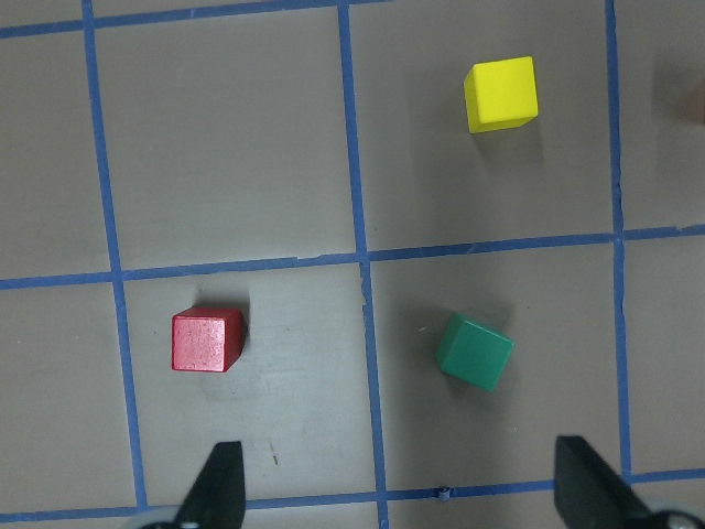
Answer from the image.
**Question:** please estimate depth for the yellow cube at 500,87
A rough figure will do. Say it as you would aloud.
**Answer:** Seventeen inches.

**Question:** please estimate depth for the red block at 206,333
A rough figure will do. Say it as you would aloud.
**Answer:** Eighteen inches.

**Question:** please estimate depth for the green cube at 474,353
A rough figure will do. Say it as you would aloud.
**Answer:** Eighteen inches.

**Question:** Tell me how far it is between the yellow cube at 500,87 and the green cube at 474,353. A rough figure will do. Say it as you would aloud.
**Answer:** Nine inches.

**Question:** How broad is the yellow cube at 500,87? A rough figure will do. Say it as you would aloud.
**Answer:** Two inches.

